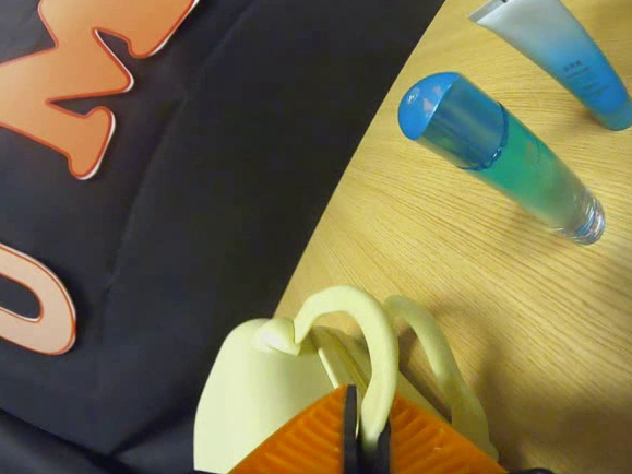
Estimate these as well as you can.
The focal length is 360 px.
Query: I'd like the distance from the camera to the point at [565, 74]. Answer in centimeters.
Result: 14
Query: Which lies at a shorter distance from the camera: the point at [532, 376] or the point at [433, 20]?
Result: point at [532, 376]
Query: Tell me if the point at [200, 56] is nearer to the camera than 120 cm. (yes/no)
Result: yes
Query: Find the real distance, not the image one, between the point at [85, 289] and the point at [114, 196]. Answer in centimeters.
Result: 23
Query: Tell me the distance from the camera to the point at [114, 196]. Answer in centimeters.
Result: 56
